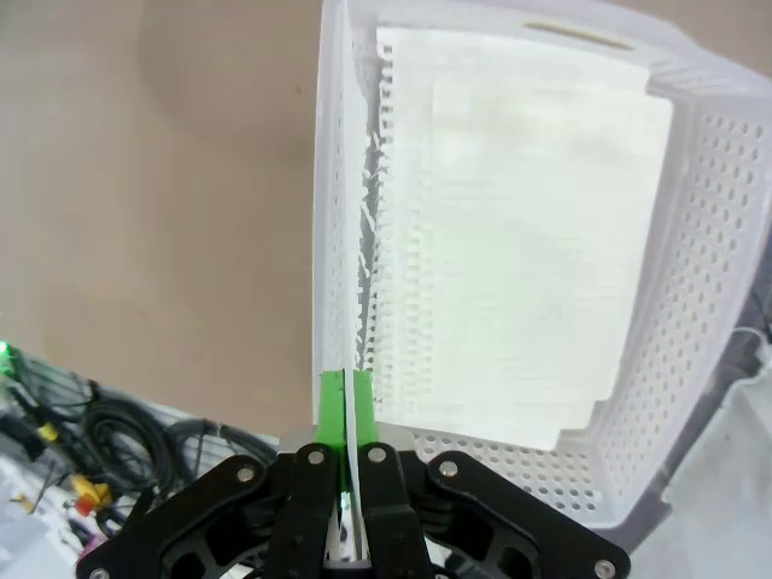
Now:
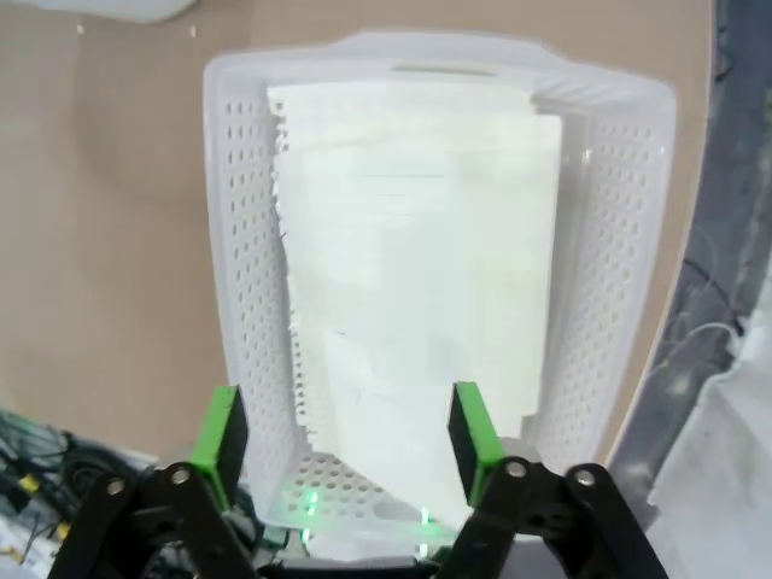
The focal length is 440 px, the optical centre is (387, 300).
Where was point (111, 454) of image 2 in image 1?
[137, 406]
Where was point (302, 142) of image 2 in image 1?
[407, 93]
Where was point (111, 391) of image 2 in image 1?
[155, 343]
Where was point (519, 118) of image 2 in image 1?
[632, 97]
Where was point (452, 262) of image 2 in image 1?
[549, 235]
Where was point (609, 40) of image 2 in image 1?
[716, 34]
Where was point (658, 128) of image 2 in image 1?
[770, 128]
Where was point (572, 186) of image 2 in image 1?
[673, 172]
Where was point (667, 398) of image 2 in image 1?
hidden
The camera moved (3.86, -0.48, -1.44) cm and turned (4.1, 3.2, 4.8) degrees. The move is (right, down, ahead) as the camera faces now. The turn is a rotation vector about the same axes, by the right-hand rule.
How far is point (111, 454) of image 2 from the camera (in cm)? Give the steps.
Match in image 1: (137, 406)
Lens distortion: too large to triangulate
Estimated depth ≈ 56.6 cm
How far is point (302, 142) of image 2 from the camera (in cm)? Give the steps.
Match in image 1: (407, 93)
Lens distortion: too large to triangulate
Estimated depth ≈ 23.2 cm
